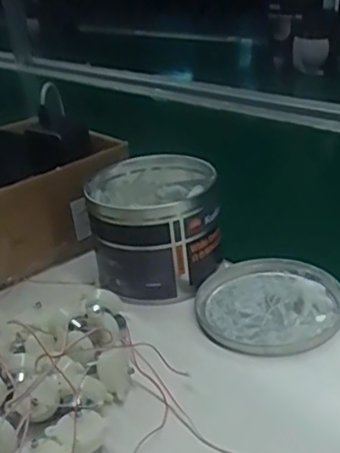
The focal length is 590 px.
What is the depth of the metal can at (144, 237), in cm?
61.1
